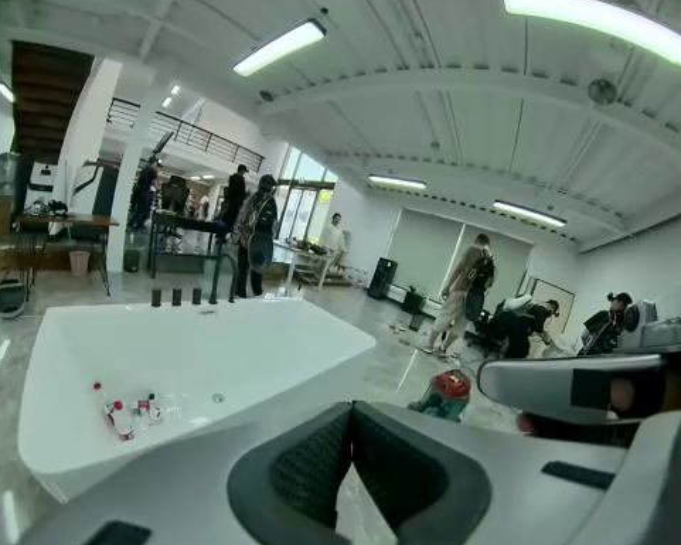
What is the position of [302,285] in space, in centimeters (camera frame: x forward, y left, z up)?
(447.4, 80.6, -26.1)

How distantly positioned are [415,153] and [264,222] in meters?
2.818

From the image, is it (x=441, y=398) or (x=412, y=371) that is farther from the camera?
(x=412, y=371)

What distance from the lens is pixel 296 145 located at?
3.915 meters

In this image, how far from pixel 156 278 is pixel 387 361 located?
3354 millimetres

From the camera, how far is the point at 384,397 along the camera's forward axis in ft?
5.279

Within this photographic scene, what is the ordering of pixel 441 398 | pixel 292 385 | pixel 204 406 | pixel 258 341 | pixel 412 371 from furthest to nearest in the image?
1. pixel 412 371
2. pixel 441 398
3. pixel 258 341
4. pixel 292 385
5. pixel 204 406

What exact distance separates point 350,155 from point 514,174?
3.156 m

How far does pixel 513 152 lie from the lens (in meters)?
2.189

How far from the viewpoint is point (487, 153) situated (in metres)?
2.509

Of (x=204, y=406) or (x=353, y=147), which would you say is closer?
(x=204, y=406)

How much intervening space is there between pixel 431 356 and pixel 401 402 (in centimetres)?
137.1

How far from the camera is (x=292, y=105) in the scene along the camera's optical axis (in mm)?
2648

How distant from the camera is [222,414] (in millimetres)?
470

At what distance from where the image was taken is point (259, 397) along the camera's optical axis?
1.911 feet

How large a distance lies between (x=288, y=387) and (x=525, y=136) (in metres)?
3.285

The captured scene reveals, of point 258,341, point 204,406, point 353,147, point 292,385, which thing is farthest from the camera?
point 353,147

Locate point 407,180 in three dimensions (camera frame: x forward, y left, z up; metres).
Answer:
(3.892, -1.247, 1.788)

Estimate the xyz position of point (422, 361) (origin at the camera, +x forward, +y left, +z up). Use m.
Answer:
(2.480, -1.057, -1.138)

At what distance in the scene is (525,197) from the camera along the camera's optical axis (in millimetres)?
2837

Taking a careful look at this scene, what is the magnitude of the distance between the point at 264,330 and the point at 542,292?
540.7cm

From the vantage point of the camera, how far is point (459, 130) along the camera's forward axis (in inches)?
92.87

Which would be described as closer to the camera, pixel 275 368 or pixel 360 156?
pixel 275 368
